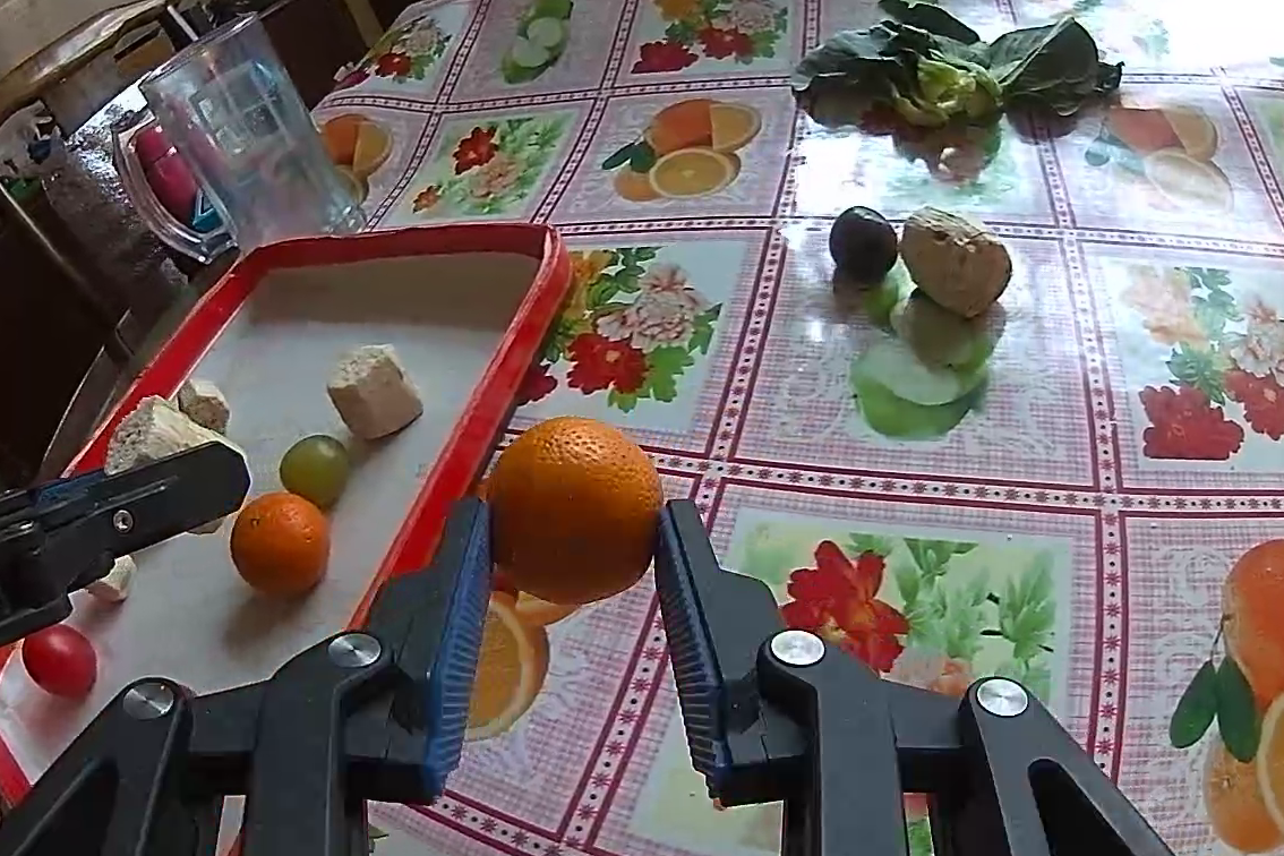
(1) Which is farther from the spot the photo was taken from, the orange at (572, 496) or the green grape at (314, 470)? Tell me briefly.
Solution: That would be the green grape.
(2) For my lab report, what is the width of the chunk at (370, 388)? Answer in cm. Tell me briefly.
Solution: Probably around 2.9 cm.
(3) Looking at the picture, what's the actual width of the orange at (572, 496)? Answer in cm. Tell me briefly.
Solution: Close to 2.9 cm.
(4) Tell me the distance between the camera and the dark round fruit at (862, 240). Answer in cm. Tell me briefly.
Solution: The depth is 23.5 cm.
